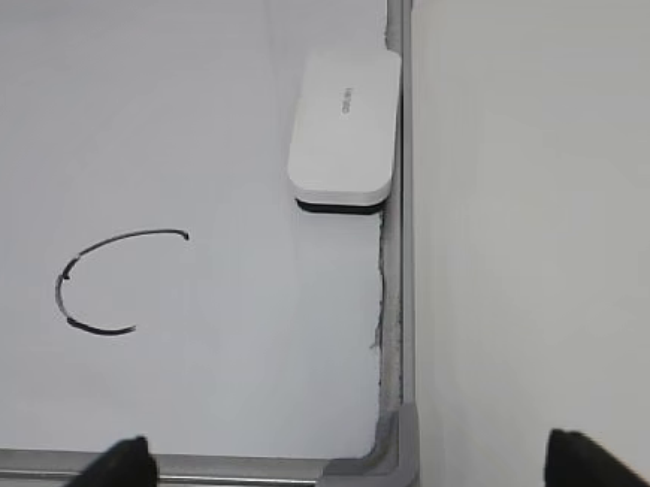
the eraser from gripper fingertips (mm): 360
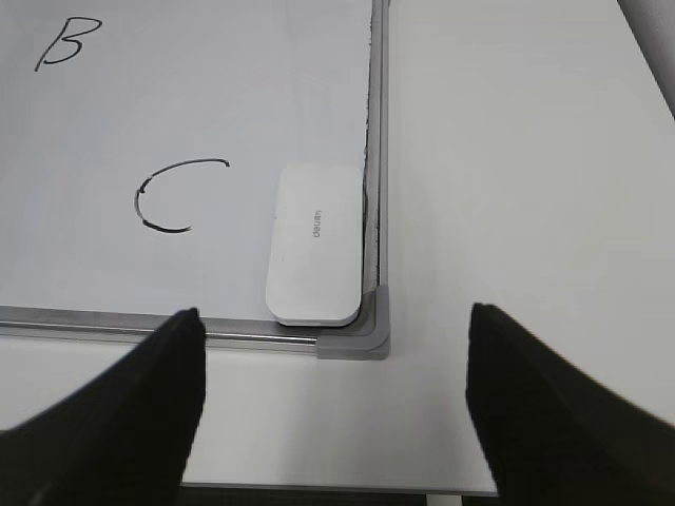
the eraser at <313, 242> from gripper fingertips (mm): 239
